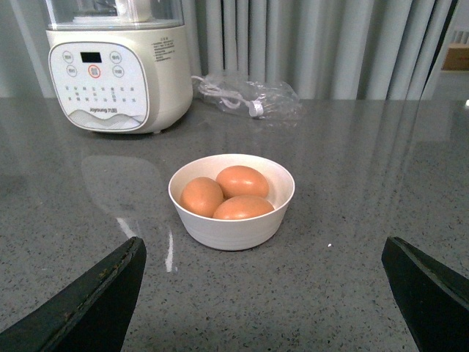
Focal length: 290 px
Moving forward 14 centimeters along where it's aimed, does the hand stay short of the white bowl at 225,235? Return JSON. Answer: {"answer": false}
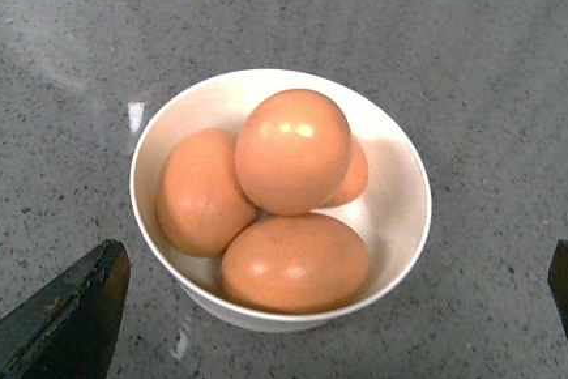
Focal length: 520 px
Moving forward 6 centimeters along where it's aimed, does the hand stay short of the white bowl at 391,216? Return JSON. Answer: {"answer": true}
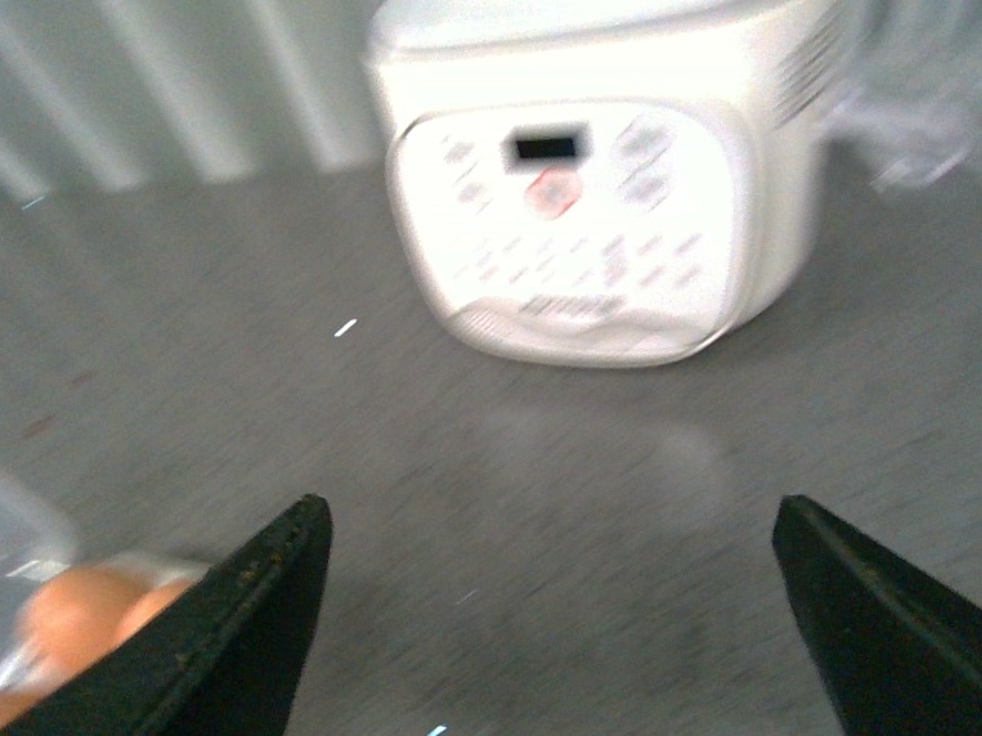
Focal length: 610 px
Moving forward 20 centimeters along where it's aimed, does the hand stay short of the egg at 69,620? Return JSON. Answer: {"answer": false}
